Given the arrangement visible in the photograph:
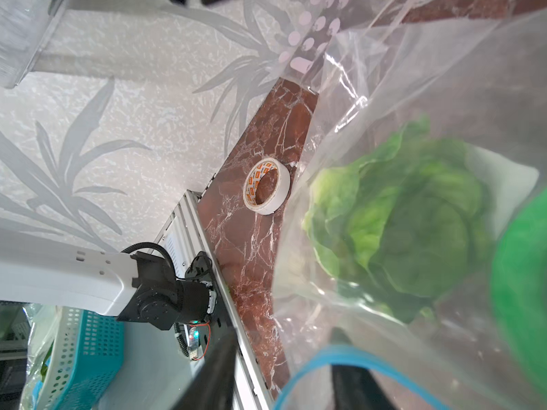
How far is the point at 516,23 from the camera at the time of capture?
238 mm

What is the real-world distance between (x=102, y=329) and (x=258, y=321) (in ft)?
1.565

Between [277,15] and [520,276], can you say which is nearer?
[520,276]

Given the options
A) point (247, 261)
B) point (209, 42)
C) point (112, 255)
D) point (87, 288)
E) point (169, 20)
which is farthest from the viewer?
point (209, 42)

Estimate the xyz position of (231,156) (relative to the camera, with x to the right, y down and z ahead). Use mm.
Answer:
(-97, -107, 547)

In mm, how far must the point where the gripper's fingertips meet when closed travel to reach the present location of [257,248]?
302

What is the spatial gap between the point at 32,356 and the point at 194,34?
30.38 inches

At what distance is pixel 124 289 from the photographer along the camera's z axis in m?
0.307

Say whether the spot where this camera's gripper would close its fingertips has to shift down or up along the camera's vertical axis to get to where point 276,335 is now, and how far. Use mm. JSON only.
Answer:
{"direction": "down", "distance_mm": 116}

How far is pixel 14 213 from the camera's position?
19.77 inches

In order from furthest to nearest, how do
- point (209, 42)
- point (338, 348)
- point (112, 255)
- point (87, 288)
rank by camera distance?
point (209, 42) > point (112, 255) > point (87, 288) > point (338, 348)

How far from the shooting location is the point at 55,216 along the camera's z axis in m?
0.540

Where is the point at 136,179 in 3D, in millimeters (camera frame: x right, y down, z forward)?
(-336, -57, 579)

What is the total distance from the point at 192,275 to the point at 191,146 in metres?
0.303

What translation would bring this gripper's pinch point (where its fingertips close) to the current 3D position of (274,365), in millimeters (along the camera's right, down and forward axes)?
(-2, 146, 209)

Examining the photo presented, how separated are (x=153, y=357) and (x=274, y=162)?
45.9cm

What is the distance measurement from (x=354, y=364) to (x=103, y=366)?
68.2 centimetres

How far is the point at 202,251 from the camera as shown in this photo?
19.17 inches

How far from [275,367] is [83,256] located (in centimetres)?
28.0

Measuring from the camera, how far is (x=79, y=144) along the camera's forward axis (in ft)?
1.616

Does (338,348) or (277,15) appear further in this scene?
(277,15)

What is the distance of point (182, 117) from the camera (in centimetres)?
55.1

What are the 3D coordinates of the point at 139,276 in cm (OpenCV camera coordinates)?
(-18.9, 9.4, 33.1)

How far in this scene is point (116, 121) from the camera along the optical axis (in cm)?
50.1

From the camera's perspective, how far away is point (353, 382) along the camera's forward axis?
6.5 cm

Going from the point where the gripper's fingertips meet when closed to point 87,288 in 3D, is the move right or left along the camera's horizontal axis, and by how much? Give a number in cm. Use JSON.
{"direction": "left", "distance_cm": 22.8}
